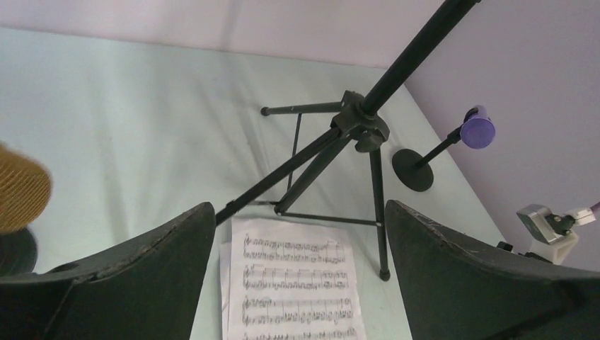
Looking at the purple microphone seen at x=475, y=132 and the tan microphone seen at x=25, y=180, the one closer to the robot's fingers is the tan microphone.
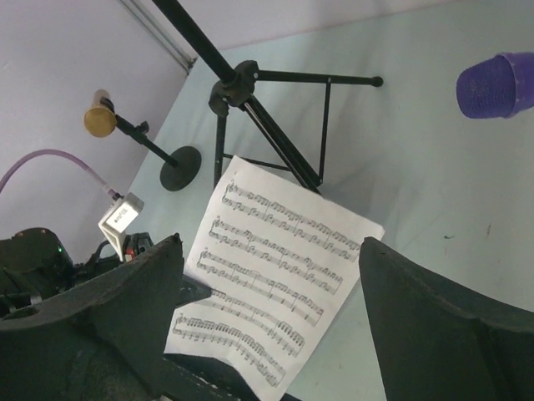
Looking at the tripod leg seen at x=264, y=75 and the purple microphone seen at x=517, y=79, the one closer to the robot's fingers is the purple microphone.
